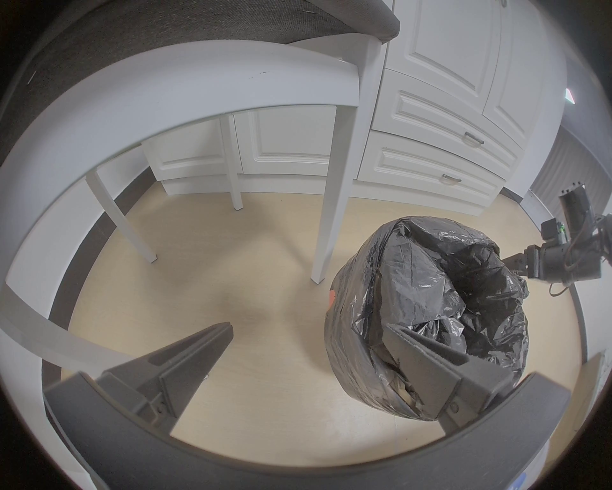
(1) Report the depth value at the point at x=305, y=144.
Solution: About 46.1 centimeters.
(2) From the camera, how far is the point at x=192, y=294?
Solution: About 34.5 centimeters.
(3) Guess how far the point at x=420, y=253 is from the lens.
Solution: About 14.4 centimeters.
